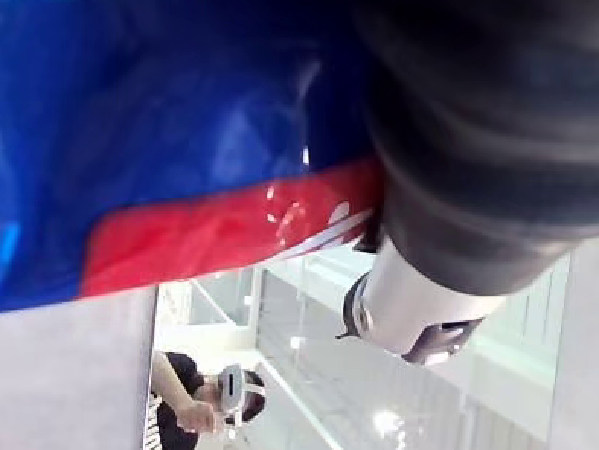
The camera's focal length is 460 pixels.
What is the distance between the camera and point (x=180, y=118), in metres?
0.114 metres
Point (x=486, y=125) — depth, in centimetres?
9.5 centimetres
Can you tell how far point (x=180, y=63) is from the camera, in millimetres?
112 millimetres
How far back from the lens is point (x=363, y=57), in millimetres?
119 millimetres
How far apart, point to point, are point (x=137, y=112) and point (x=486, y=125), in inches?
3.2 inches
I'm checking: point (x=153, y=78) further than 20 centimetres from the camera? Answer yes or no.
no
